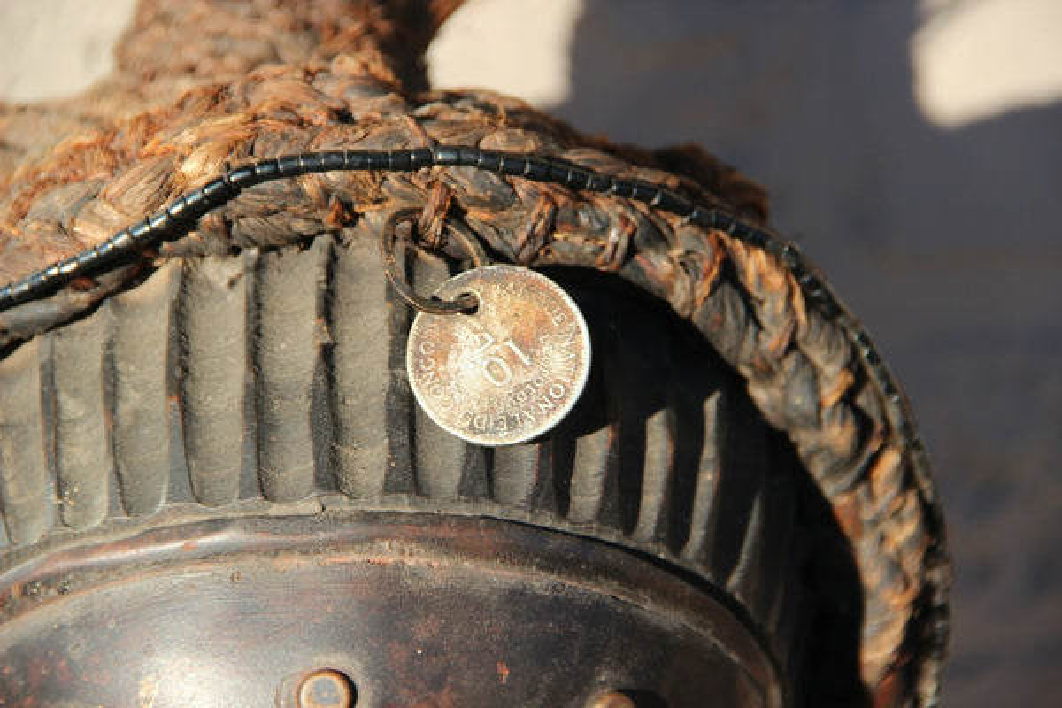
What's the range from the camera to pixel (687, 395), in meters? 0.301 m
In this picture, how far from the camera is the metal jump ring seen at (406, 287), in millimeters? 275 mm
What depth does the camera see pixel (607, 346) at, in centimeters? 29.3 cm
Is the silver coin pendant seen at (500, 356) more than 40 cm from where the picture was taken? no
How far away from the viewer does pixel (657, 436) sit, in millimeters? 294 mm
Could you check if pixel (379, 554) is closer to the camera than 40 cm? yes
